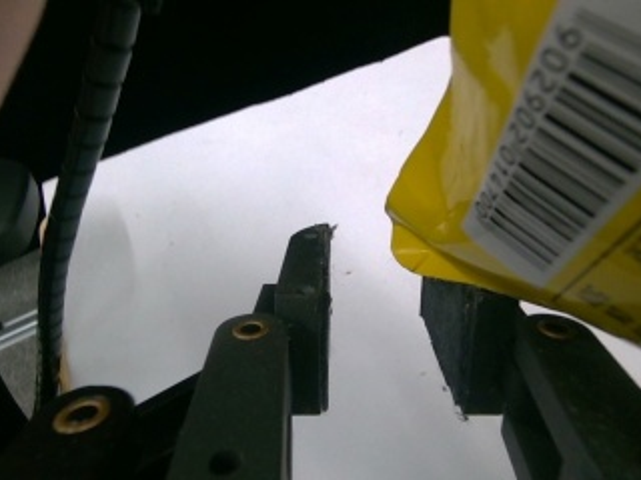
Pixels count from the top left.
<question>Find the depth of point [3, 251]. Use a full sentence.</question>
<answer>Point [3, 251] sits 21.7 centimetres from the camera.</answer>
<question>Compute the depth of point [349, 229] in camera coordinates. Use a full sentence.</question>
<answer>The distance from the camera to point [349, 229] is 27.0 centimetres.</answer>
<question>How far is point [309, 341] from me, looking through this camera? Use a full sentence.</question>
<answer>Point [309, 341] lies at roughly 8.1 centimetres from the camera.</answer>
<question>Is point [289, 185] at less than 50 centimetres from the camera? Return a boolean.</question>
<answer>true</answer>
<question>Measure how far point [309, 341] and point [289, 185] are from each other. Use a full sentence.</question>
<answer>The distance of point [309, 341] from point [289, 185] is about 23.7 centimetres.</answer>
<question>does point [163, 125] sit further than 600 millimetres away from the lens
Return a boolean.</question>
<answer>false</answer>
